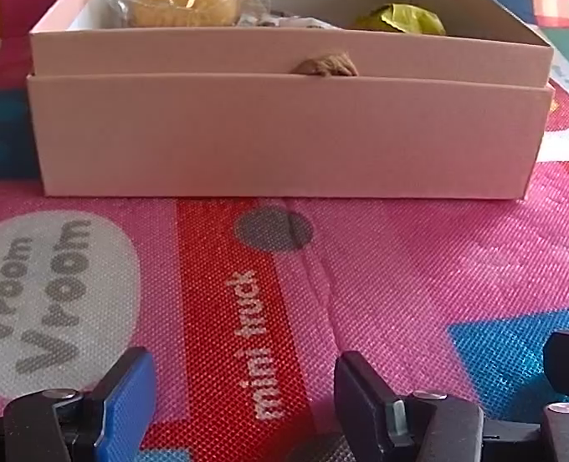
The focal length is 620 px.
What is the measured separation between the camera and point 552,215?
0.247 meters

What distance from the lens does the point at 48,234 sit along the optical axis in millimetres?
214

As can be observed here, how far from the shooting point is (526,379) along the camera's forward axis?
174 mm

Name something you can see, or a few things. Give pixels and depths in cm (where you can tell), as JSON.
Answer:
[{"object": "green packet", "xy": [400, 20]}, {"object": "open pink box", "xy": [289, 122], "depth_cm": 22.3}, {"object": "colourful play mat", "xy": [449, 269], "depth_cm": 21.5}, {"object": "wrapped bun", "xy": [185, 0], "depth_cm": 29.8}, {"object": "brown knot", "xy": [327, 66], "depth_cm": 21.1}]

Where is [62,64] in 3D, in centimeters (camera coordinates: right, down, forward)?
(-7.8, -5.9, 20.5)

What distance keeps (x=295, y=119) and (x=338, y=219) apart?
4.1cm

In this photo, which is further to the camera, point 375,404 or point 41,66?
point 41,66

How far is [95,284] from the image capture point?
19.5cm

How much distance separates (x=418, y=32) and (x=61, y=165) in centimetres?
17.2

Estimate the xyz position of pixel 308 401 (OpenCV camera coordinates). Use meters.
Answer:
(0.007, 0.046, 0.164)

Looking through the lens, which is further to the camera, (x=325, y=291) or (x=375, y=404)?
(x=325, y=291)

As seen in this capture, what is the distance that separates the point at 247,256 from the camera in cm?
21.4

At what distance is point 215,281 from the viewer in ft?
0.661

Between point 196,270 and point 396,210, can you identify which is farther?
point 396,210

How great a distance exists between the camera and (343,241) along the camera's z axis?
22.4cm

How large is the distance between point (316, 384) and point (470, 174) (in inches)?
4.64

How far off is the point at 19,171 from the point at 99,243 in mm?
64

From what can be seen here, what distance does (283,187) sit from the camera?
239 mm
